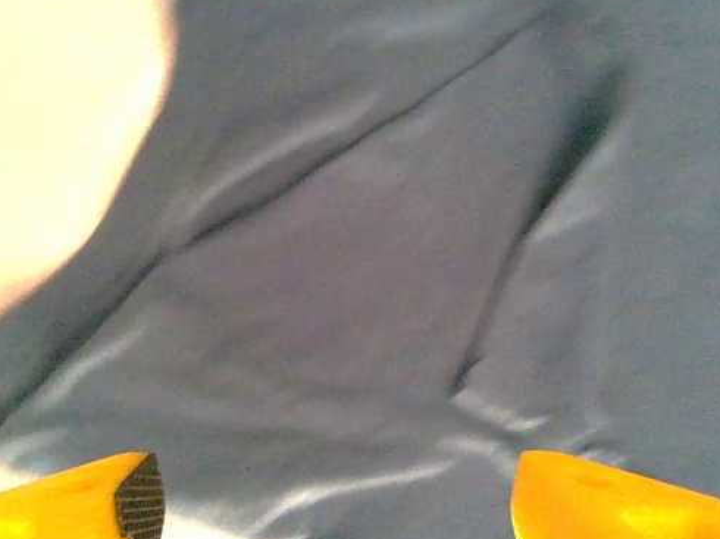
the spot at (475, 316) depth (mm):
242
the spot at (371, 288) distance from lens (mm):
233
camera-to-spot at (301, 278) distance (mm):
228
Distance (the spot at (390, 37), the spot at (617, 312)) (mm):
148
the spot at (378, 295) camera depth (mm):
234
camera depth of the spot at (390, 37) (mm):
215
the spot at (617, 312) depth from viewpoint (mm):
252
